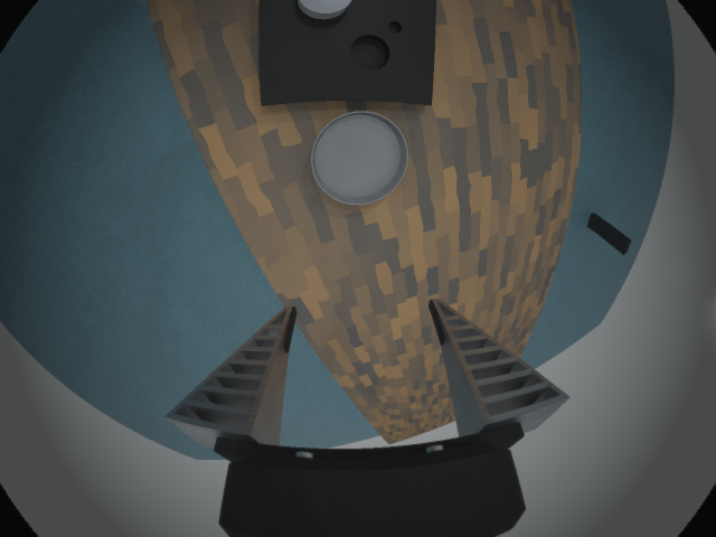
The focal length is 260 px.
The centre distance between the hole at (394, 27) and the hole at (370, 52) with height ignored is 4 cm.
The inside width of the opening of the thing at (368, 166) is 10 cm.
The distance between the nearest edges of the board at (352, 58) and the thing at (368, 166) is 1 cm.
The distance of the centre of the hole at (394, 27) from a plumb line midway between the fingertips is 19 cm.
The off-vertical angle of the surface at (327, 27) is 90 degrees.
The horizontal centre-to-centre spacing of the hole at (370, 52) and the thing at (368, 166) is 11 cm.
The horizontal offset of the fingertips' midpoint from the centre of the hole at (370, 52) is 15 cm.
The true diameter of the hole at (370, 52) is 4 cm.
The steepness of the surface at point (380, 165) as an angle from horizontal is 0 degrees.
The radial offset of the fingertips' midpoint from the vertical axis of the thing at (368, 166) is 5 cm.
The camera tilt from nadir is 39 degrees.
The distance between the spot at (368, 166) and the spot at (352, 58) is 12 cm.
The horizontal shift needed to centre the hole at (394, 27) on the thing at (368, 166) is 15 cm.
